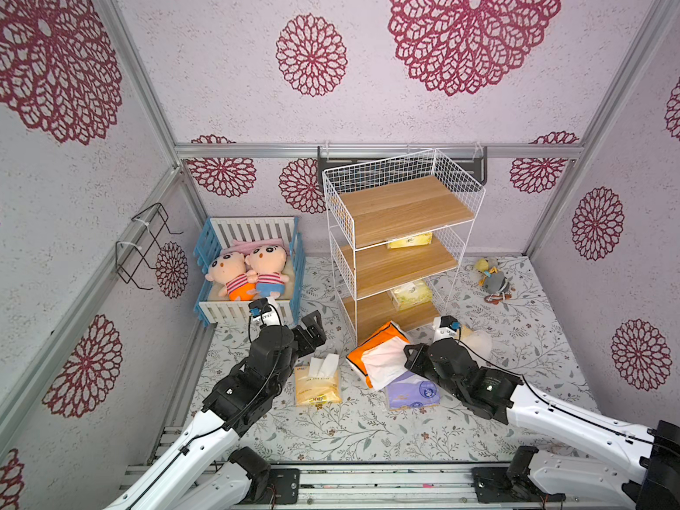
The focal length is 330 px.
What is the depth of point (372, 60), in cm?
79.2
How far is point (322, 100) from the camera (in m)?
0.862
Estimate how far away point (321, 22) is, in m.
0.734
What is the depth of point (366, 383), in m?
0.774
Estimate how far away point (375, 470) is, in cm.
78.6
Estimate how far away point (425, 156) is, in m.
0.811
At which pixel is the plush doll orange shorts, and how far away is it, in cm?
(230, 270), 102.0 cm
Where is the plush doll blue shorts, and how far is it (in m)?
(268, 263), 1.009 m
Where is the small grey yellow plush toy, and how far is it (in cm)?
(494, 282), 108.6 cm
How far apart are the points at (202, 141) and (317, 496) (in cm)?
99.0
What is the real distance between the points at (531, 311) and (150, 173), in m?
1.216
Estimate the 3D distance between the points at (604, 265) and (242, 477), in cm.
104.8
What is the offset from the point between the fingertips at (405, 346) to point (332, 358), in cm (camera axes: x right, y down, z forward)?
-18.4, 4.3, 6.5
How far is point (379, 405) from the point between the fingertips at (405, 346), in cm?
20.4
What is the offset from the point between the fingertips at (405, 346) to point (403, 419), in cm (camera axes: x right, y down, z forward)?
0.3, 20.5, 6.3
